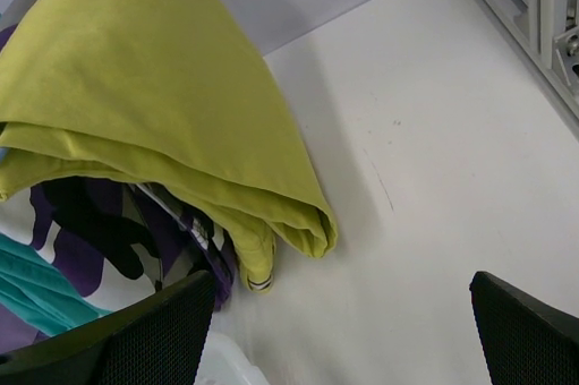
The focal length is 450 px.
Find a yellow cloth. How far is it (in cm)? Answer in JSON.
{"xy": [129, 78], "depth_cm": 23.9}
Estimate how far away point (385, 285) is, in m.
0.428
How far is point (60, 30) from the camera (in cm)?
22.4
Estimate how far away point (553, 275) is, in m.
0.374
